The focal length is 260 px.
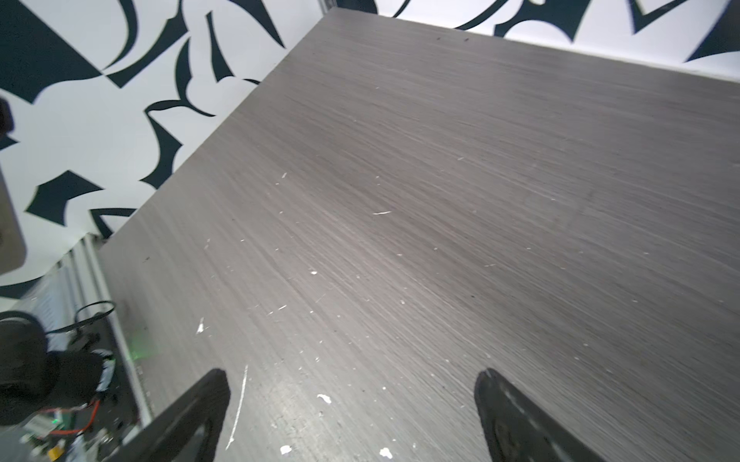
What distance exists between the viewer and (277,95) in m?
0.53

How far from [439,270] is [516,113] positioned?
0.23m

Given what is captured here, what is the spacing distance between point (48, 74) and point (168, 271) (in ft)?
1.15

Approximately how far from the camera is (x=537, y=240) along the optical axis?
0.28 meters

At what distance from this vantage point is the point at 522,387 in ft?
0.76

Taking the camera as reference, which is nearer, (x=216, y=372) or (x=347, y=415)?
(x=216, y=372)

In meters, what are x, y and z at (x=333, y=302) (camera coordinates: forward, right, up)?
(0.317, -0.024, -0.079)

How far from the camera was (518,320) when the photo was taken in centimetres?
25.2

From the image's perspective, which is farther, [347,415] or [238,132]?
[238,132]

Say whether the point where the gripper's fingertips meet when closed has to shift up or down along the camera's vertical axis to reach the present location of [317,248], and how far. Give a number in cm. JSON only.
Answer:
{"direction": "up", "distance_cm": 3.1}

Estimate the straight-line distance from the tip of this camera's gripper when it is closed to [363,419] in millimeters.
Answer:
206

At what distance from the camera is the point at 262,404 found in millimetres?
295

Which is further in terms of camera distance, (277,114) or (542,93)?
(277,114)

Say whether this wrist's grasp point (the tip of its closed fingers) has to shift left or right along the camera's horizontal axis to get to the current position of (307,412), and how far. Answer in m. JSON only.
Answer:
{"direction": "left", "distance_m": 0.047}

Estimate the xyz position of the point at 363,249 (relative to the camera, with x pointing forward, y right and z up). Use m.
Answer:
(0.334, 0.013, -0.019)

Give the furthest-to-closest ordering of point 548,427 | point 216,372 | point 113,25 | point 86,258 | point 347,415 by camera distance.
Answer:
1. point 86,258
2. point 113,25
3. point 347,415
4. point 216,372
5. point 548,427

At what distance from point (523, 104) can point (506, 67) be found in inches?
2.94

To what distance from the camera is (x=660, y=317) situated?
223mm

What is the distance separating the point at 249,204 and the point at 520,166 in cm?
39.4

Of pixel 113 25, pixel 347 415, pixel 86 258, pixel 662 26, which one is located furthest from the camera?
pixel 86 258

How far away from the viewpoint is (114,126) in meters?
0.50

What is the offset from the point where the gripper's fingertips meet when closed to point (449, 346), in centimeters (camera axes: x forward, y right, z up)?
(16.7, 9.9, -5.6)

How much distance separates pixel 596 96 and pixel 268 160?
476 millimetres

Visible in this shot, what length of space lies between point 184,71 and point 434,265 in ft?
1.99

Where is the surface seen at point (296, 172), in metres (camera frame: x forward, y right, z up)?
(0.428, -0.094, 0.095)

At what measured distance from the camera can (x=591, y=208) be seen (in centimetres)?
27.3

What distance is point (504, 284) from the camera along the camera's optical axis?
0.882 feet
